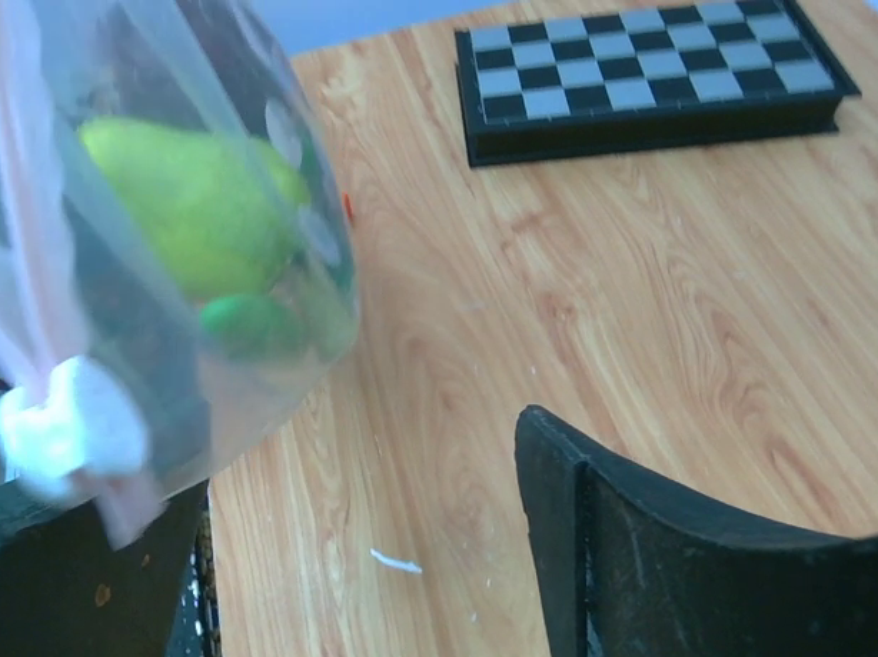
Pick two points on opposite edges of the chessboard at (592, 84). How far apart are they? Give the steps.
True size ≈ 31.8 cm
Endpoints: (461, 97), (837, 60)
Size in the image = √((837 - 461)² + (97 - 60)²) = 378 px
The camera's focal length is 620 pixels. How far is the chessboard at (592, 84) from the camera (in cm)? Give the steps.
Distance = focal length × true size / size in the image = 620 × 31.8 / 378 = 52.2 cm
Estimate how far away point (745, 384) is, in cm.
40.7
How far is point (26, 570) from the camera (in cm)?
7.4
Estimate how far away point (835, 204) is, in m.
0.479
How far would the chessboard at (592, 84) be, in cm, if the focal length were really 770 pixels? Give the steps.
Distance = focal length × true size / size in the image = 770 × 31.8 / 378 = 64.8 cm
